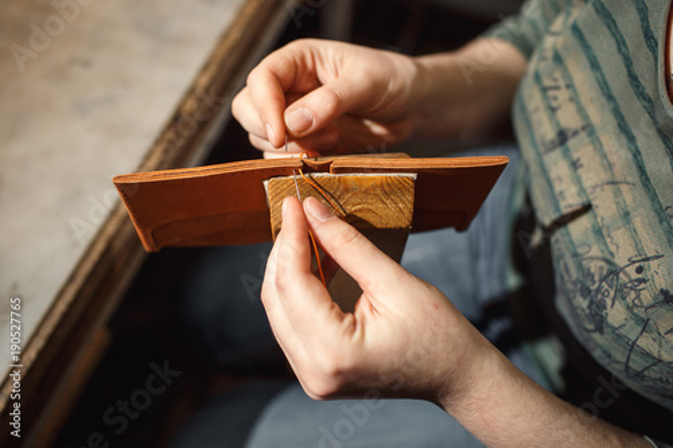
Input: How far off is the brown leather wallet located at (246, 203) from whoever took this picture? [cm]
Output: 26.7 centimeters
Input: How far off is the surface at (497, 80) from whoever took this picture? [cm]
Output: 39.7 centimeters
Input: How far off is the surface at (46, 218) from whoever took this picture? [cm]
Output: 31.7 centimeters
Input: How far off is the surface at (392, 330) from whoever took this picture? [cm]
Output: 22.2 centimeters
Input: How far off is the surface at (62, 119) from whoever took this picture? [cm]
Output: 35.7 centimeters
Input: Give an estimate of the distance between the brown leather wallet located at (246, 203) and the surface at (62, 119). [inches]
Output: 7.6 inches
